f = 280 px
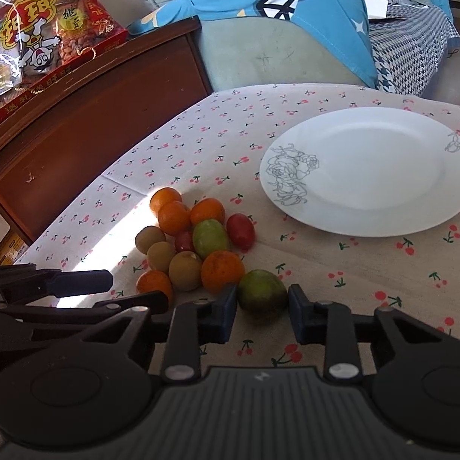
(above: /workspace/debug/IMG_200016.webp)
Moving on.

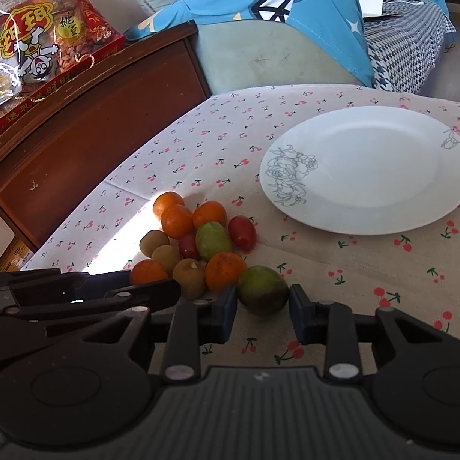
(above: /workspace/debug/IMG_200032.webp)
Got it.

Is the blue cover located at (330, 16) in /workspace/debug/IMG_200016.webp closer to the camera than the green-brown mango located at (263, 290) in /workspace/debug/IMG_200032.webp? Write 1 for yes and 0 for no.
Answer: 0
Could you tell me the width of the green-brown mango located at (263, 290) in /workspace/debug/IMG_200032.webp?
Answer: 3.2 centimeters.
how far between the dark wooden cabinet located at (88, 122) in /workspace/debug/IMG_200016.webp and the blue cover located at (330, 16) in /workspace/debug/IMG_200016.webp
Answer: 39.1 centimeters.
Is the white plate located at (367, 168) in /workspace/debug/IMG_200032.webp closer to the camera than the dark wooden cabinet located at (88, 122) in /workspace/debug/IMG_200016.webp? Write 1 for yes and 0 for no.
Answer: 1
